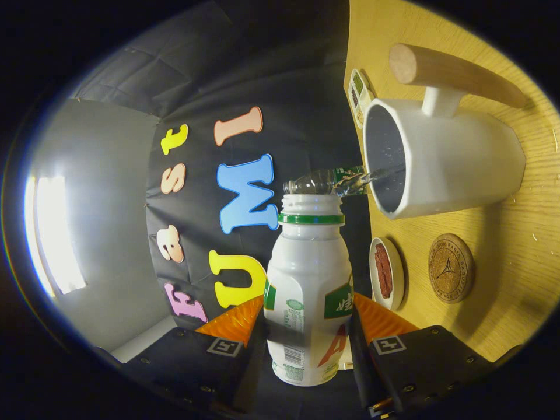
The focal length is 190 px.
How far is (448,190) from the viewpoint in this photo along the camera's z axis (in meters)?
0.055

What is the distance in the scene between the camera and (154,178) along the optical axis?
42.39 inches

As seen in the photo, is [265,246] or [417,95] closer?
[417,95]

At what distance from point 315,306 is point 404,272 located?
267mm

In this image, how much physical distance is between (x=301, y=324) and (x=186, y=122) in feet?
4.335

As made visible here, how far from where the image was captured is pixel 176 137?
1.022 meters

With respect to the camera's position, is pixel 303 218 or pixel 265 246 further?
pixel 265 246

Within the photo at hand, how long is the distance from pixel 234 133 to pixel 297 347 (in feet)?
3.307

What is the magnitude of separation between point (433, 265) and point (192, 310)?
1193mm

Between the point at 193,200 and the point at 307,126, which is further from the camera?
the point at 193,200

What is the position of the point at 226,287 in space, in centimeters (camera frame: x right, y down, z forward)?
(-27.8, 42.4, 84.1)

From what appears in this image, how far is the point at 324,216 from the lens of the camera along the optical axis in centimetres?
9.9

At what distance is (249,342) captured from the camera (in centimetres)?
7.5

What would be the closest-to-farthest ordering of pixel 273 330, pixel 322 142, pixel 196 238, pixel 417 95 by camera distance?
pixel 273 330, pixel 417 95, pixel 322 142, pixel 196 238

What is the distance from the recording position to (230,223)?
86.7cm

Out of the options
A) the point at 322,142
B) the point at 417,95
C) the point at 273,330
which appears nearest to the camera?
the point at 273,330

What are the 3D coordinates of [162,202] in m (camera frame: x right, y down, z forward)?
(-0.739, -0.059, 1.031)

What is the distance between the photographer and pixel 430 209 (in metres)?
0.065

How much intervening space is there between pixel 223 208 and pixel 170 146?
0.674 m

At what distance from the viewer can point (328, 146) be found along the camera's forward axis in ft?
2.491

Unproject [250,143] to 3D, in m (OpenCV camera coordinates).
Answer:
(-0.151, -0.364, 0.870)

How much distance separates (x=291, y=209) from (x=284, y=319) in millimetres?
74

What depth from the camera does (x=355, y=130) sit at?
2.375 feet
